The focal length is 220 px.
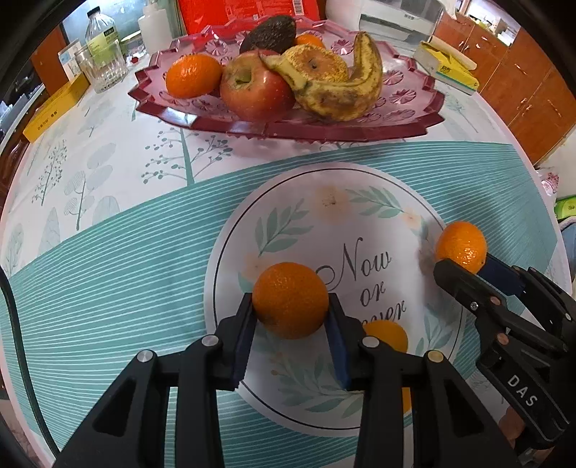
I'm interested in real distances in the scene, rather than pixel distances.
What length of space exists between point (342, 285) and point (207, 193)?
0.12 meters

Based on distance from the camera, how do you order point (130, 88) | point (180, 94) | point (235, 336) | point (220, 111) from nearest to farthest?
point (235, 336)
point (180, 94)
point (220, 111)
point (130, 88)

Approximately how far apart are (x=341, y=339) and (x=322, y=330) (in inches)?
1.98

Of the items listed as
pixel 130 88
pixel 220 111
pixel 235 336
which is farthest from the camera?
pixel 130 88

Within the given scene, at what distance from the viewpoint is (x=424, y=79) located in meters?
0.14

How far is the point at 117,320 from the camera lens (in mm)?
118

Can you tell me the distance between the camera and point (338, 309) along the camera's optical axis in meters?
0.10

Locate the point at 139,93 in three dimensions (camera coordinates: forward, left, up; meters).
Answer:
(0.101, 0.102, 0.105)

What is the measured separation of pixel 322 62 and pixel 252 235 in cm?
16.3

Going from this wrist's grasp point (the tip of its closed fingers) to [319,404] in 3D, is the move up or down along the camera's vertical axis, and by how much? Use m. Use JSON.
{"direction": "down", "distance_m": 0.065}

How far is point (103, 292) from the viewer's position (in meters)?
0.12

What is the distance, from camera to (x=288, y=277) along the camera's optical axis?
100 millimetres

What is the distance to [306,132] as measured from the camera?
0.09 m

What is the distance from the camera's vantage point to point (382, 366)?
0.06 meters

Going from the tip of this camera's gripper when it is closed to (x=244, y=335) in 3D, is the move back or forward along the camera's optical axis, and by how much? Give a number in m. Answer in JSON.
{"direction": "back", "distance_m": 0.046}

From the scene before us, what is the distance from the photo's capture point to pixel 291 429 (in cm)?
10.4

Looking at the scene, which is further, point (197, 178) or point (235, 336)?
point (197, 178)

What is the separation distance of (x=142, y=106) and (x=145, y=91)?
3.9cm

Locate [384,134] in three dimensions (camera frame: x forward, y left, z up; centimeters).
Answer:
(9.4, -5.0, 5.6)

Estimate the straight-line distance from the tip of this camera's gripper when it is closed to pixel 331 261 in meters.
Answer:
0.04

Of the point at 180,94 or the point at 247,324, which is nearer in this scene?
the point at 247,324

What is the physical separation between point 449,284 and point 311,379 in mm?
100

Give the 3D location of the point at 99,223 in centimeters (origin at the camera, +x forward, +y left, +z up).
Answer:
(14.1, 16.1, 1.8)

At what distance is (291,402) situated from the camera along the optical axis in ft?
0.36

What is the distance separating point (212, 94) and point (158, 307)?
0.608ft

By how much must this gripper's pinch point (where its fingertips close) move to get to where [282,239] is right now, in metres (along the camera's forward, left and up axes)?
(0.015, 0.002, 0.038)

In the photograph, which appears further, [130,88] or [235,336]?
[130,88]
